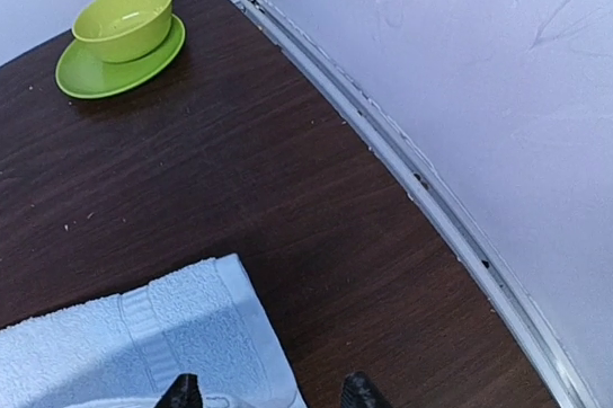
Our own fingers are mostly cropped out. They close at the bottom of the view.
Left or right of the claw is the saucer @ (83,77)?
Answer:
left
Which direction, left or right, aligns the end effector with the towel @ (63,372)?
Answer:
left
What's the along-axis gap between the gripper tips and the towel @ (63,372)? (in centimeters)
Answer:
approximately 8.2 cm
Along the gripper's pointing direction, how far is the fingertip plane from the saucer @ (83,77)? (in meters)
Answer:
approximately 0.323 m
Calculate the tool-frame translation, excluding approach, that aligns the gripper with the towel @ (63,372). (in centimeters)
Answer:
left 13.9 cm, down 11.3 cm
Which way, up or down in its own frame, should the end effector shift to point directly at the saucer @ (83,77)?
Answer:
up
